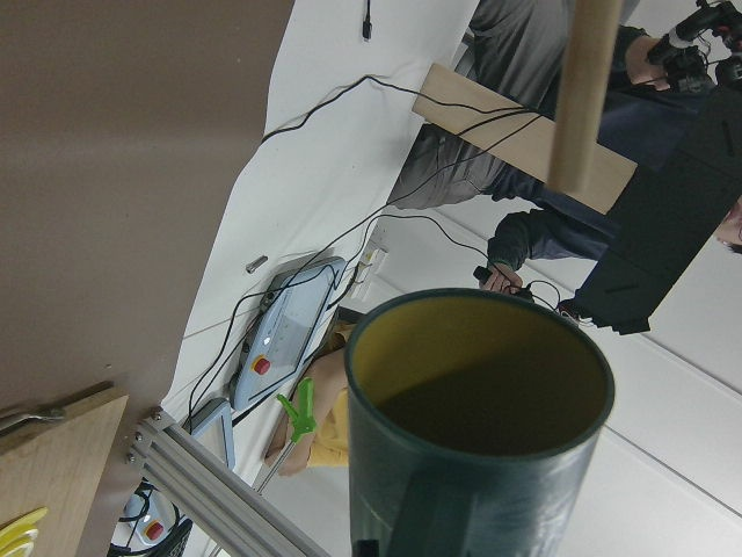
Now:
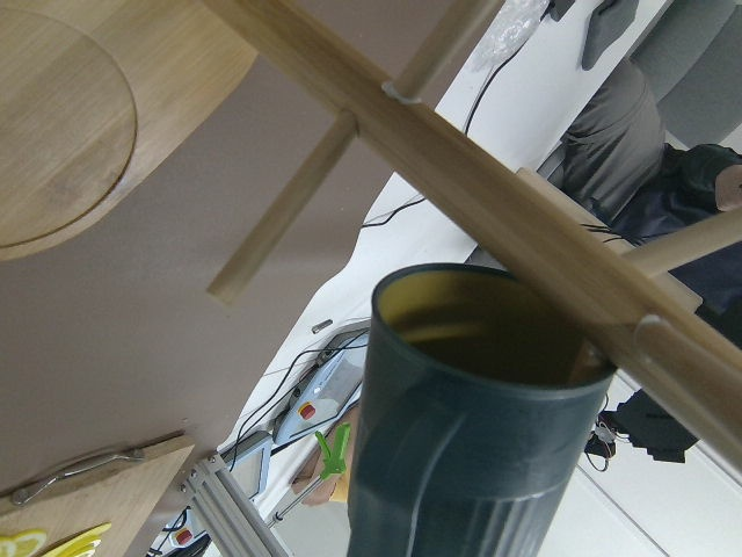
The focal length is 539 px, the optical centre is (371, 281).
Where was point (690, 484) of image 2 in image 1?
[648, 372]
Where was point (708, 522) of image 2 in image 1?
[671, 404]
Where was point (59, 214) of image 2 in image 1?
out of view
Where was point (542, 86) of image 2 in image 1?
out of view
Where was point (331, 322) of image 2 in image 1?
[266, 258]
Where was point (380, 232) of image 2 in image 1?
[298, 139]
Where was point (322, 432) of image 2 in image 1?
[285, 394]
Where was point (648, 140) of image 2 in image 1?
[554, 22]
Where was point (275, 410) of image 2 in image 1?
[226, 371]
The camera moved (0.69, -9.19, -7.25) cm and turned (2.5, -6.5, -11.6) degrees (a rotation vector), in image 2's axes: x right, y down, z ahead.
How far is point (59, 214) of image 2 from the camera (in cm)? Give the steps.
Match in image 1: out of view, so can't triangulate
Depth by eye ≈ 28.0 cm
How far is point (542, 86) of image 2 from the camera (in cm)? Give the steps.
Match in image 1: out of view, so can't triangulate
Depth by eye ≈ 85.9 cm
